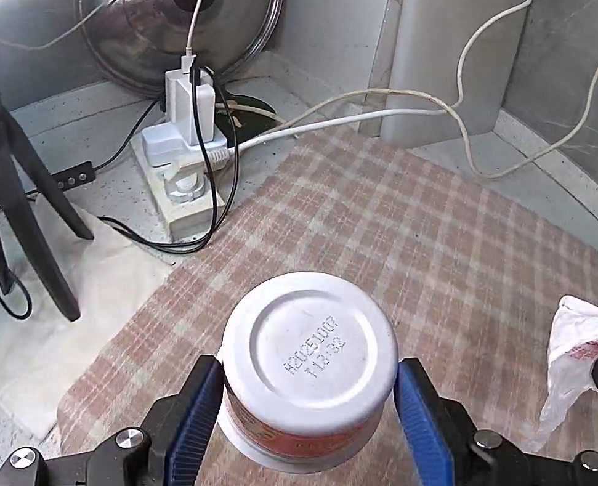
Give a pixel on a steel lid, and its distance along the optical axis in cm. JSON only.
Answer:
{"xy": [180, 16], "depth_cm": 40.2}

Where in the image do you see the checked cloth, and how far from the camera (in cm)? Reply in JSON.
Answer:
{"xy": [428, 225], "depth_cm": 36.6}

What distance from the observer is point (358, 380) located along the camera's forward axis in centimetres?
10.3

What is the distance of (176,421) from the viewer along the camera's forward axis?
78mm

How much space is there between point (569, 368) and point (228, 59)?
1.781 ft

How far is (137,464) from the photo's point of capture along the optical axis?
2.50 inches

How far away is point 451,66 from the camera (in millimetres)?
419

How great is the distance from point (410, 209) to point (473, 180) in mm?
145

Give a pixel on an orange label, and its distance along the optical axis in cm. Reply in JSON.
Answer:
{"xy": [307, 443], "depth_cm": 10.1}

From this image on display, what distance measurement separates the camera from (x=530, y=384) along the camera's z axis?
0.826 ft

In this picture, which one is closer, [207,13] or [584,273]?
[584,273]

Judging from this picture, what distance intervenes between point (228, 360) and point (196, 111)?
8.87 inches

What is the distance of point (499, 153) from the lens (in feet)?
1.742

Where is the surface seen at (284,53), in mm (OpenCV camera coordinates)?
(-24, -306, 559)

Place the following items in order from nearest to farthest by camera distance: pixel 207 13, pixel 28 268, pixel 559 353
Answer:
1. pixel 559 353
2. pixel 28 268
3. pixel 207 13

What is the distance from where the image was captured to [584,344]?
136 mm

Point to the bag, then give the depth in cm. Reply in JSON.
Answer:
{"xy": [594, 342], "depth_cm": 13.4}

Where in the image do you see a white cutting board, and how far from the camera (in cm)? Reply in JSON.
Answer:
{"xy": [452, 22], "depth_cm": 37.4}

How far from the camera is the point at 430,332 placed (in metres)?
0.279

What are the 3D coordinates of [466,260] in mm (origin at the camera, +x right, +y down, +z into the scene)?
(160, 15, 340)

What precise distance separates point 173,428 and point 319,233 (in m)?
0.271

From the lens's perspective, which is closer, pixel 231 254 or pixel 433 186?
pixel 231 254
